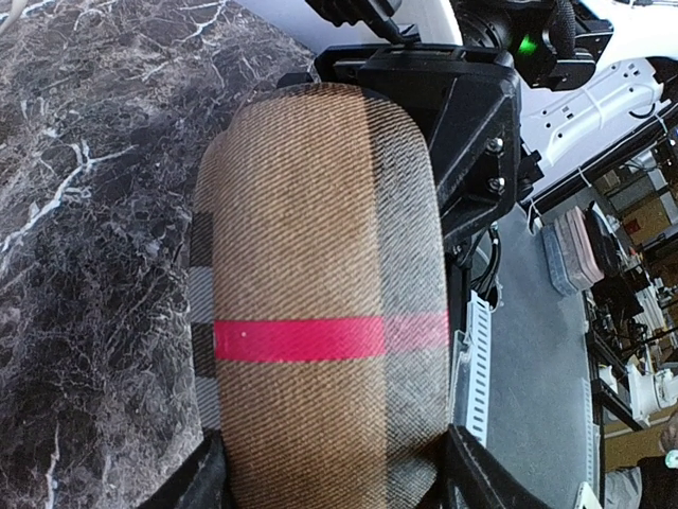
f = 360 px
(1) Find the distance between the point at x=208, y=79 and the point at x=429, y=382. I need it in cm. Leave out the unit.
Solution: 37.9
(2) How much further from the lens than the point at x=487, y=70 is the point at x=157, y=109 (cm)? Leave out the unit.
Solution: 17.7
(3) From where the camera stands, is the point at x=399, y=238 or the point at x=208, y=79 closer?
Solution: point at x=399, y=238
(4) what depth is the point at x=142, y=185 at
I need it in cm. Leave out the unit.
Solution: 25.5
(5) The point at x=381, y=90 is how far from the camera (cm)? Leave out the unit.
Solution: 14.9
